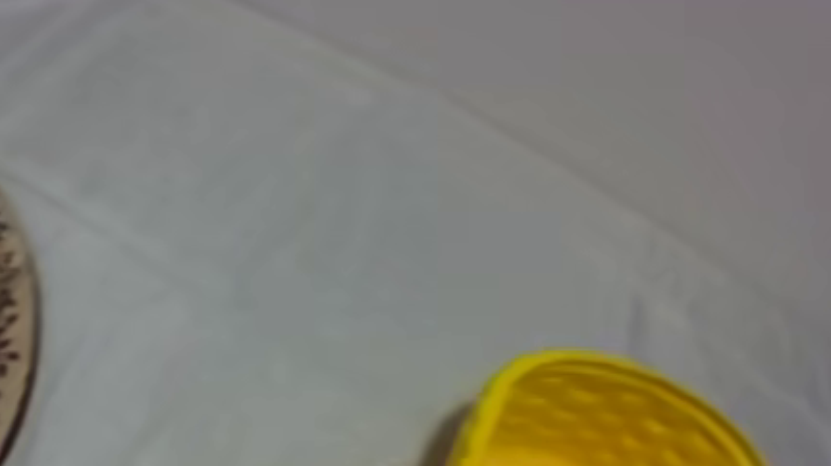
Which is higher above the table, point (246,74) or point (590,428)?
point (590,428)
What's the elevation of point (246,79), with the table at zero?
0.0 in
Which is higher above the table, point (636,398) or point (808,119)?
point (808,119)
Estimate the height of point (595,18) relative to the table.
4.5 in
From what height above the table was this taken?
14.7 in
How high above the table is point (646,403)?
3.1 in
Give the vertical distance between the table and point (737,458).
3.4 in
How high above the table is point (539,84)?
1.9 in
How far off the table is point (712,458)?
3.0 in
